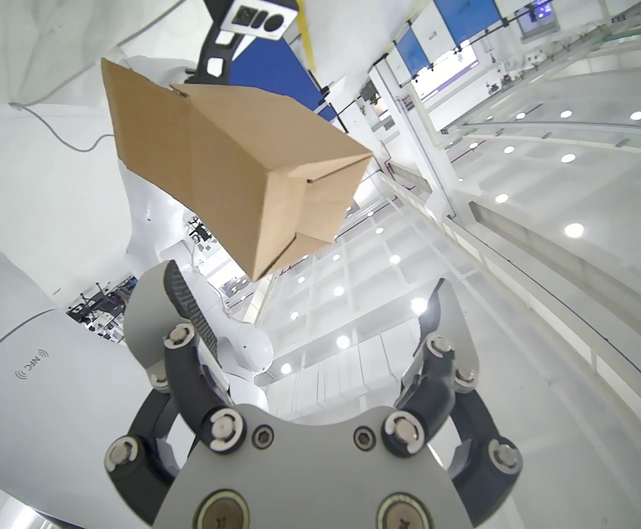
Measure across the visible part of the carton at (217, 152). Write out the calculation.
Actual size ≈ 17.8 cm
Edges: (102, 74), (336, 232)
Size in the image = √((336 − 102)² + (232 − 74)²) = 282 px
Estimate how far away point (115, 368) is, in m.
0.323
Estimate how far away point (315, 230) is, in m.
0.166
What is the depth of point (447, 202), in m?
6.380
